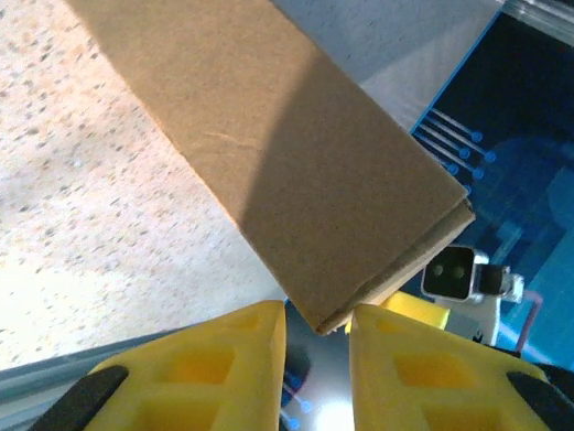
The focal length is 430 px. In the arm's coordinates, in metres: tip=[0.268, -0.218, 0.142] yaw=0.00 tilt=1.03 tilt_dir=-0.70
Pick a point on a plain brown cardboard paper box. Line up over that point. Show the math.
Plain brown cardboard paper box: pixel (335, 195)
Where the gripper would land: (307, 317)
Gap right in the picture ≈ 0.024 m
Gap up in the picture ≈ 0.010 m
Picture right, in the arm's axes = (cos(yaw), sin(yaw)) = (cos(0.00), sin(0.00)) = (1.000, 0.000)
Picture up, in the arm's axes = (-sin(yaw), cos(yaw)) = (0.000, 1.000)
Move = gap right × picture right + gap up × picture up = 0.024 × (1.000, 0.000) + 0.010 × (0.000, 1.000) = (0.024, 0.010) m
New position = tip + move = (0.268, -0.218) + (0.024, 0.010) = (0.292, -0.208) m
Length of the move = √(0.024² + 0.010²) = 0.026 m
Lined up before moving (within 0.02 m)? 0.026 ≥ 0.02, so no
